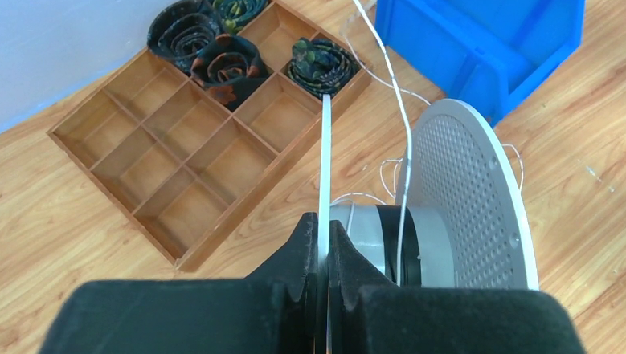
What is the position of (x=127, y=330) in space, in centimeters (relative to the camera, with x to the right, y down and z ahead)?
(-1.7, 1.4, 3.2)

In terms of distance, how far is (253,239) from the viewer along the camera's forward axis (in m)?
0.436

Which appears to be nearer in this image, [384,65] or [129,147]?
[129,147]

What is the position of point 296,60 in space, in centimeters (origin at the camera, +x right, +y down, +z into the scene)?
(-2.0, -14.4, 43.0)

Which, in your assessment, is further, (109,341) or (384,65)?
(384,65)

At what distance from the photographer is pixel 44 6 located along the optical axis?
427mm

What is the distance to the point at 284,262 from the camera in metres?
0.093

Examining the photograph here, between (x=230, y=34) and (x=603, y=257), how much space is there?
21.05 inches

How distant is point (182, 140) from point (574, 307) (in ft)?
1.739

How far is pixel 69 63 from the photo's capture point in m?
0.498

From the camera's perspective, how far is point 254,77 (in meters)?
0.444

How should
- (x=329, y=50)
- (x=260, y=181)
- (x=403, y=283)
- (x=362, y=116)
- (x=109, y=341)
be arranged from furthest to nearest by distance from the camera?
(x=362, y=116) → (x=329, y=50) → (x=260, y=181) → (x=403, y=283) → (x=109, y=341)

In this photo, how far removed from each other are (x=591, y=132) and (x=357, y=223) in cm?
45.3

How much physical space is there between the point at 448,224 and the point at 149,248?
39.8cm

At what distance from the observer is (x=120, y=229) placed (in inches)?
17.87

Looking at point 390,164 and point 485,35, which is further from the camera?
point 485,35

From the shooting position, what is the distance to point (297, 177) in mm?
458

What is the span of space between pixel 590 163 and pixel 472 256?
0.422m

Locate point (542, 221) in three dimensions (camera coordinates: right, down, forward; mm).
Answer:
(283, 54, 413)

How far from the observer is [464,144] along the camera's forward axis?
14.8cm

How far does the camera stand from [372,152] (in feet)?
1.512

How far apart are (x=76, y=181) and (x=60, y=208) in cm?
4.0

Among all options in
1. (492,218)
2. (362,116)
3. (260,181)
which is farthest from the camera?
(362,116)
